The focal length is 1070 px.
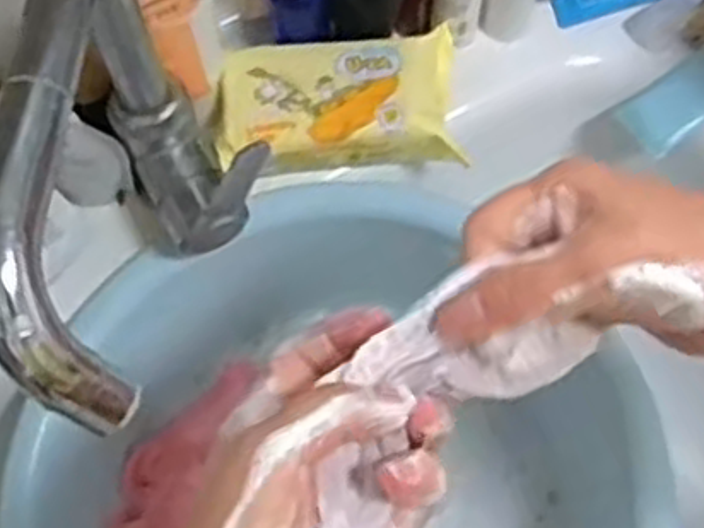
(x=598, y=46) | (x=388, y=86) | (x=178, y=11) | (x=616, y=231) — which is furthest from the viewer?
(x=598, y=46)

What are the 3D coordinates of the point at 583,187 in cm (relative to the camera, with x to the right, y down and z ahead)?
(8.0, -2.7, 36.5)

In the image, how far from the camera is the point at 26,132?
13.88 inches

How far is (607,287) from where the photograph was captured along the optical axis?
1.130 ft

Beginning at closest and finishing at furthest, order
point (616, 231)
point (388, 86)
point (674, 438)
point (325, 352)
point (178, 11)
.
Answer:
point (616, 231), point (325, 352), point (178, 11), point (388, 86), point (674, 438)

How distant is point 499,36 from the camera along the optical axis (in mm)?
619

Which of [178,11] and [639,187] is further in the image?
[178,11]

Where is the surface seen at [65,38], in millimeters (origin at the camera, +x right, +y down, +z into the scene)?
(-96, -76, 364)

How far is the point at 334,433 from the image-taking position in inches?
13.53

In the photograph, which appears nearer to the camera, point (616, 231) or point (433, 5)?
point (616, 231)

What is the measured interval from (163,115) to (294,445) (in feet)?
0.767

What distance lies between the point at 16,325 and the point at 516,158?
36.0cm

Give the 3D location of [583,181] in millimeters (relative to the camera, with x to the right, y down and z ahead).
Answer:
(80, -28, 366)

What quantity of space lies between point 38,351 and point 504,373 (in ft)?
0.501

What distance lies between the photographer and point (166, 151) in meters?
0.533

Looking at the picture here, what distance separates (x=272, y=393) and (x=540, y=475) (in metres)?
0.278

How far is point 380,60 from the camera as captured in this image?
0.566 metres

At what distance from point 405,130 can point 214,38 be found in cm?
10.9

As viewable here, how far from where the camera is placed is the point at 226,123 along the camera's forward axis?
566mm

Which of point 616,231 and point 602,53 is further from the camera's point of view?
point 602,53

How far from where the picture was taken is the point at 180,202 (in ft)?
1.746

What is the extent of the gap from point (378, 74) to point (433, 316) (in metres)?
0.226

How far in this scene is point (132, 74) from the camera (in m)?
0.487
